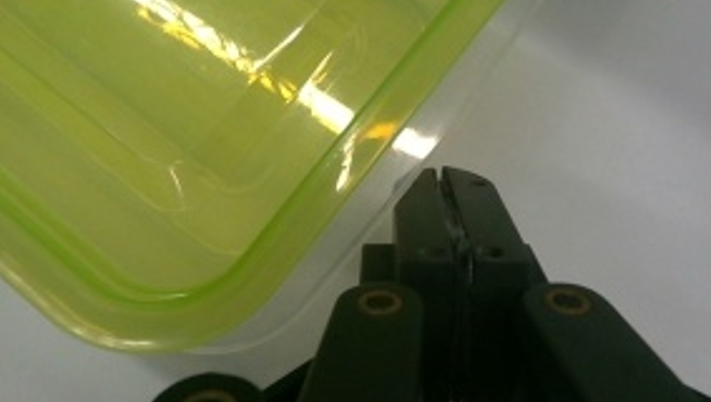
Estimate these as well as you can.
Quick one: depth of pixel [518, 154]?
135 mm

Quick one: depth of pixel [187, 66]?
141 mm

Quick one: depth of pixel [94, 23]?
146 mm

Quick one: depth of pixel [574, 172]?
133 mm

